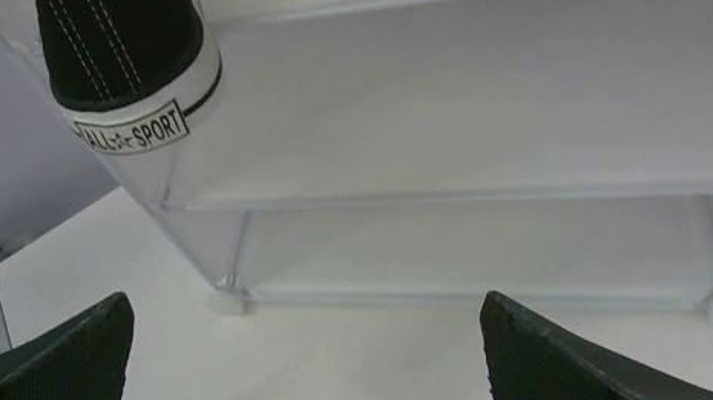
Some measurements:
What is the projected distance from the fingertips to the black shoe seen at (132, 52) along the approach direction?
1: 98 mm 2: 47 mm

1

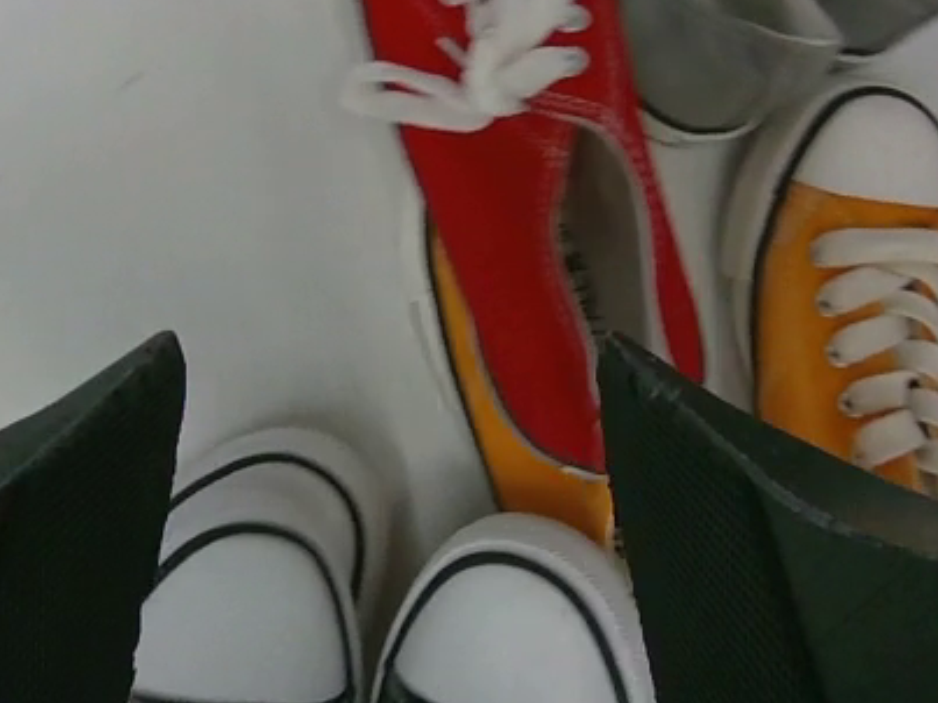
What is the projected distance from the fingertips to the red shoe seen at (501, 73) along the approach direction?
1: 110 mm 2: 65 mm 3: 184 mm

1

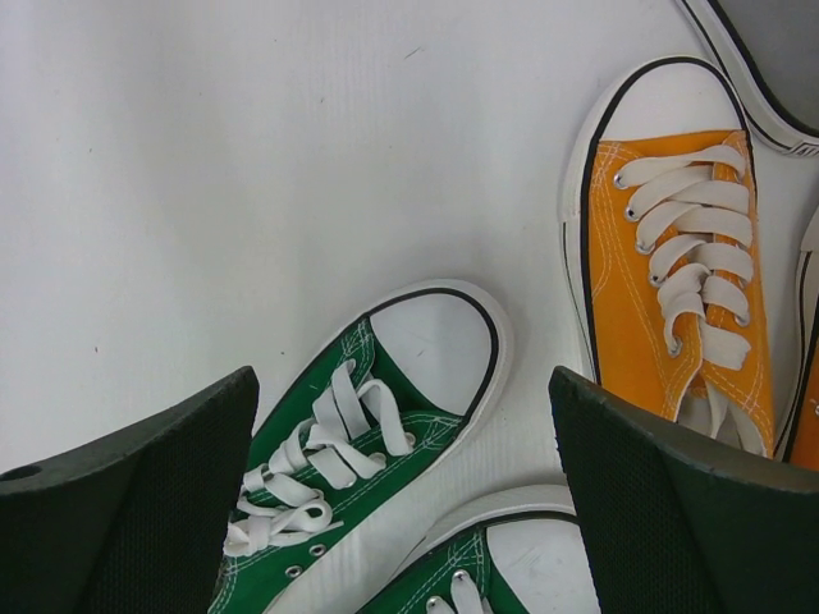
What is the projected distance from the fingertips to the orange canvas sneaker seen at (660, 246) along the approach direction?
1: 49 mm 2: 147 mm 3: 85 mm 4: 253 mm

3

